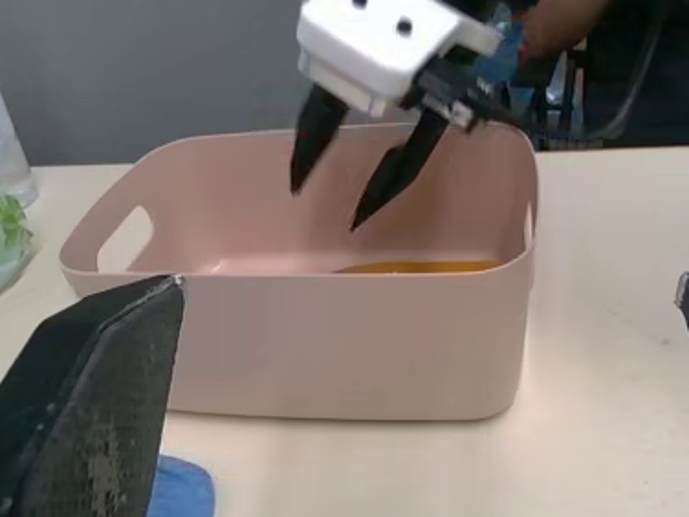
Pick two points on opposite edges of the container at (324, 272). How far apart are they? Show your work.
Real size: about 19.3 cm
Edges: (65, 272), (532, 272)
Size in the image = 532 - 65 = 467 px
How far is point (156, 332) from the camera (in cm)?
8.9
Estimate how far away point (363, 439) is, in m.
0.339
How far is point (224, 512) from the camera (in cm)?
31.5
